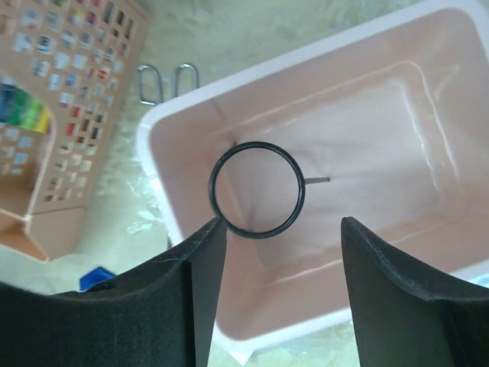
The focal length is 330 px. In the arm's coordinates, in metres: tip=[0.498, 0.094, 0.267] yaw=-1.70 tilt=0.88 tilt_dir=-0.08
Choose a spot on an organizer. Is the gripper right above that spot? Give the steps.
Organizer: at (60, 45)
Spot straight below the gripper: (296, 197)
Offset right in the image ≈ -0.208 m
Offset up in the image ≈ 0.140 m
Image right, in the arm's axes = (cos(yaw), sin(yaw)) = (cos(-1.70), sin(-1.70)) = (-0.129, -0.992)
Image up, in the arm's axes = (-sin(yaw), cos(yaw)) = (0.992, -0.129)
Move = offset right · image right + offset up · image up = -0.208 · (-0.129, -0.992) + 0.140 · (0.992, -0.129) = (0.166, 0.188) m
New position = tip + move = (0.498, 0.094) + (0.166, 0.188) = (0.664, 0.282) m
Distance to move = √(0.166² + 0.188²) = 0.251 m
Lined up (within 0.02 m)? 0.251 ≥ 0.02, so no
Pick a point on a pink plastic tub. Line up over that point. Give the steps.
Pink plastic tub: at (386, 105)
Spot straight below the gripper: (296, 197)
Offset right in the image ≈ 0.107 m
Offset up in the image ≈ 0.110 m
Image right, in the arm's axes = (cos(yaw), sin(yaw)) = (cos(-1.70), sin(-1.70)) = (-0.129, -0.992)
Image up, in the arm's axes = (-sin(yaw), cos(yaw)) = (0.992, -0.129)
Move = offset right · image right + offset up · image up = 0.107 · (-0.129, -0.992) + 0.110 · (0.992, -0.129) = (0.095, -0.120) m
New position = tip + move = (0.498, 0.094) + (0.095, -0.120) = (0.593, -0.026) m
Distance to move = √(0.095² + (-0.120)²) = 0.153 m
Lined up already (within 0.02 m)? 0.153 ≥ 0.02, so no
